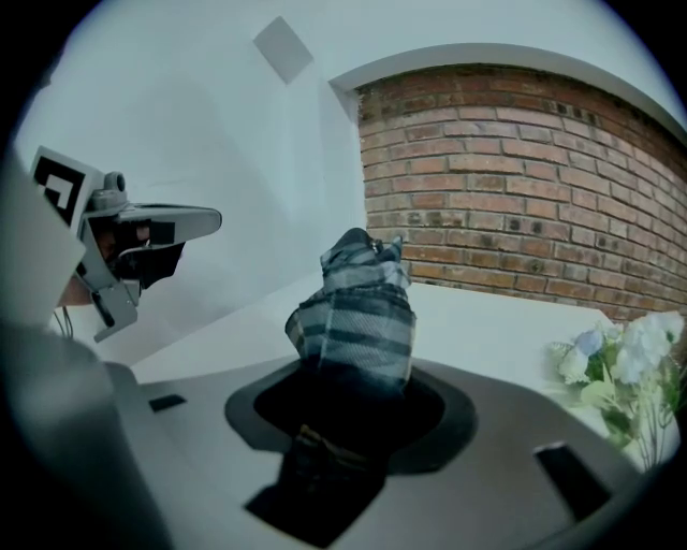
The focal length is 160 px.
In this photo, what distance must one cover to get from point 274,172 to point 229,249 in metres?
0.26

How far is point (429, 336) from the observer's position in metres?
0.21

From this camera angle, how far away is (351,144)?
50.0 centimetres

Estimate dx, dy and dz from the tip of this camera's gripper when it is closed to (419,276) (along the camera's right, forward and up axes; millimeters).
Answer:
(276, 464, 44)

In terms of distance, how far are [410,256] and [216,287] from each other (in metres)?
0.61

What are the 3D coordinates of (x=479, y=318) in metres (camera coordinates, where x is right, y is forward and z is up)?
(0.227, 0.227, -0.076)

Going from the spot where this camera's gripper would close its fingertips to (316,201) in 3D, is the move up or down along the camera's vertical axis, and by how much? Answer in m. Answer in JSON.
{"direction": "up", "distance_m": 0.275}

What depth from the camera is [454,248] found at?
1.556 ft

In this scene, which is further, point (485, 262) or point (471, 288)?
point (471, 288)

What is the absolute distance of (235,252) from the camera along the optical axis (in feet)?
1.23

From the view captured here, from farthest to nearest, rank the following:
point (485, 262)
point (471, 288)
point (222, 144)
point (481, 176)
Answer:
point (471, 288)
point (485, 262)
point (481, 176)
point (222, 144)

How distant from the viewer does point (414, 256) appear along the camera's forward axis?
557mm

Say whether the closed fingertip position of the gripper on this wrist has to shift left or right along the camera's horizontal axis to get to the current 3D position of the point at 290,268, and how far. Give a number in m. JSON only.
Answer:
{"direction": "left", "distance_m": 0.169}

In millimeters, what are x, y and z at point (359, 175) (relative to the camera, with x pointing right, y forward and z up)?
(48, 558, 373)

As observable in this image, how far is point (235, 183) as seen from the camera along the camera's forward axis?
34.3 cm

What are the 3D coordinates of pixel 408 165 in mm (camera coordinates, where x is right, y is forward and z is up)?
(208, 467, 364)

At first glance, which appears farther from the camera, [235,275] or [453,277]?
[453,277]

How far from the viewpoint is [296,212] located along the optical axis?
1.613ft

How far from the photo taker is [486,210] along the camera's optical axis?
1.257ft

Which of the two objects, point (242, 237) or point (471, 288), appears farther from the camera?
point (471, 288)

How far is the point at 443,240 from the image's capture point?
1.594 ft

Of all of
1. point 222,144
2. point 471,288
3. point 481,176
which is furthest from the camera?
point 471,288

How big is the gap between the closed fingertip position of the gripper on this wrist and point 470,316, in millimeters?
259

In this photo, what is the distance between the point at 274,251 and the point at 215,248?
0.537 feet

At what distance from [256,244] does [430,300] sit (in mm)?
458

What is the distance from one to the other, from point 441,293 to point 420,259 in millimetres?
254

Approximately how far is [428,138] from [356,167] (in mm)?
271
